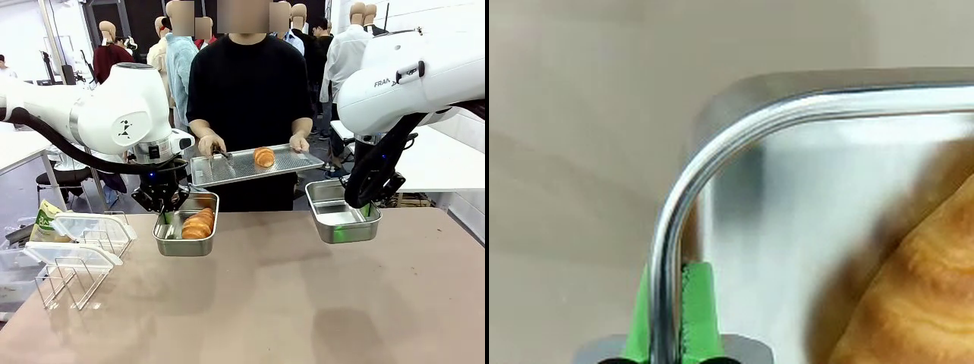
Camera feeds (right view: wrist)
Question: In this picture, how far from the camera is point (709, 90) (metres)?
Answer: 0.320

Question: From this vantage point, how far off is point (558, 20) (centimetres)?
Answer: 30.5

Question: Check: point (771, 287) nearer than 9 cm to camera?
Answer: no

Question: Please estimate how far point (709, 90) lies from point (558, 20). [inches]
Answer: 3.3

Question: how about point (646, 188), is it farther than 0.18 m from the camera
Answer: yes

